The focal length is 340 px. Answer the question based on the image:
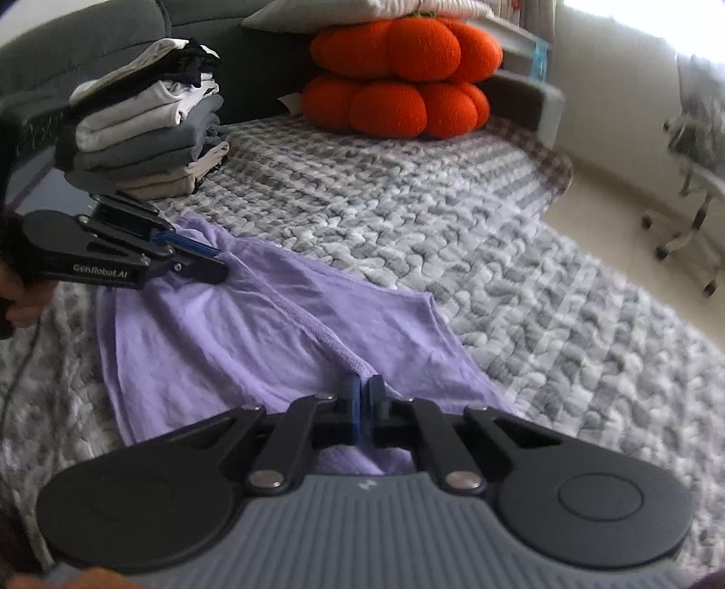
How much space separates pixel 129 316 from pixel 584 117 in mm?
2330

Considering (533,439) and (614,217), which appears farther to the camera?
(614,217)

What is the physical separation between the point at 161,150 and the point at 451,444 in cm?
45.1

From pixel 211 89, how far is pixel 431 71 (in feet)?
1.143

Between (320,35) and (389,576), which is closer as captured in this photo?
(389,576)

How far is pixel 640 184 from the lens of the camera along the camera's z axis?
4.830 feet

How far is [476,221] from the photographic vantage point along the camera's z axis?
0.303 meters

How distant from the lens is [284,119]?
0.619m

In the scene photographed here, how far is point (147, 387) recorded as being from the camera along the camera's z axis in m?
0.152

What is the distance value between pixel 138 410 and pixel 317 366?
10.2cm

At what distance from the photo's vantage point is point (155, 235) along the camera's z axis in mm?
206

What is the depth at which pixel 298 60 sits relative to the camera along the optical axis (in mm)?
613

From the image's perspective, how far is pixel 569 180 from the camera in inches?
22.39

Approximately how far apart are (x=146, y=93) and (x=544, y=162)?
713 mm

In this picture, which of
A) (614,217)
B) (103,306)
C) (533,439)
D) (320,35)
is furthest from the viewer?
(614,217)

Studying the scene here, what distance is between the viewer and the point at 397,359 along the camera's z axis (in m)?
0.182

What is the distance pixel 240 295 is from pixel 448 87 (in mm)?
536

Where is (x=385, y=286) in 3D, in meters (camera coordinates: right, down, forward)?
(0.015, -0.010, 0.234)

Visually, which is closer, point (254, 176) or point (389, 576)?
point (389, 576)

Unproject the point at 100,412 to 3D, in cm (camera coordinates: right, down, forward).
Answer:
(-15.7, 6.7, 14.7)

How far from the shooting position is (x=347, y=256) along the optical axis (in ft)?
0.842

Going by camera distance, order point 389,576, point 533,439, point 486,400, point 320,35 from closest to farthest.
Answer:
point 389,576
point 533,439
point 486,400
point 320,35

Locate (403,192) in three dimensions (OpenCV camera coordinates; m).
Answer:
(0.041, -0.115, 0.345)
